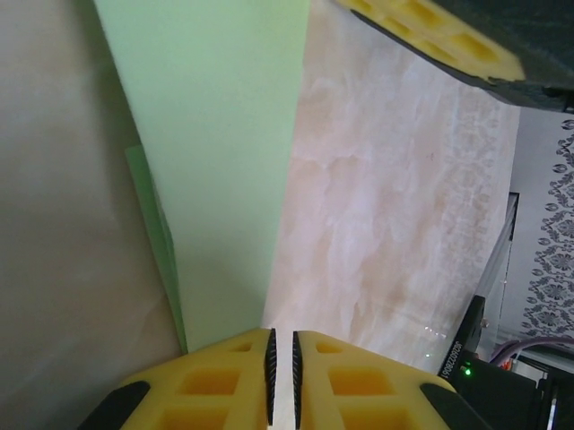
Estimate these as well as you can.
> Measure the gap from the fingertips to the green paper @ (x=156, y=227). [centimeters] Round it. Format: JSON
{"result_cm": 5}
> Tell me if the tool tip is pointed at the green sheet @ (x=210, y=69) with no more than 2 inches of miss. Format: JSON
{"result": false}
